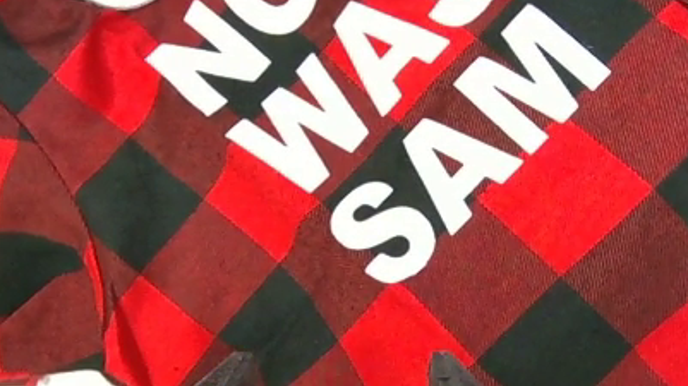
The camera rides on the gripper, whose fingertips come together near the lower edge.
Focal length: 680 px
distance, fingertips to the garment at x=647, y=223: 118 millimetres
